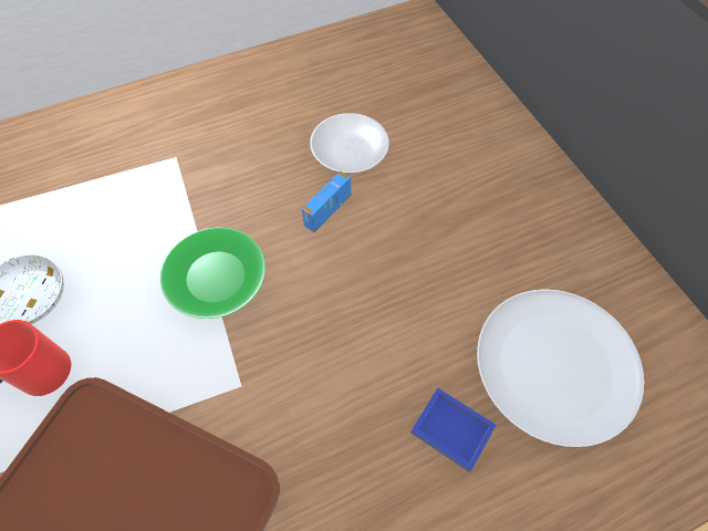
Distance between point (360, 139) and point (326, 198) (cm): 17.4
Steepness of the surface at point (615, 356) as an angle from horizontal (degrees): 14
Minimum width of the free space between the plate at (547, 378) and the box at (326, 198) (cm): 29.2
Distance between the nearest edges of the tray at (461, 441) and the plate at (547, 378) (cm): 1.7
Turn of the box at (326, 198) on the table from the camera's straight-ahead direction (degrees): 38
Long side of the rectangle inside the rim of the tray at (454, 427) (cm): 7.5
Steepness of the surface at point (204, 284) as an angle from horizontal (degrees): 0
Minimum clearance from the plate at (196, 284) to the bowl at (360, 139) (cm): 17.4
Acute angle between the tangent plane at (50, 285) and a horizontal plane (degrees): 0
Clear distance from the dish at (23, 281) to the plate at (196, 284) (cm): 13.8
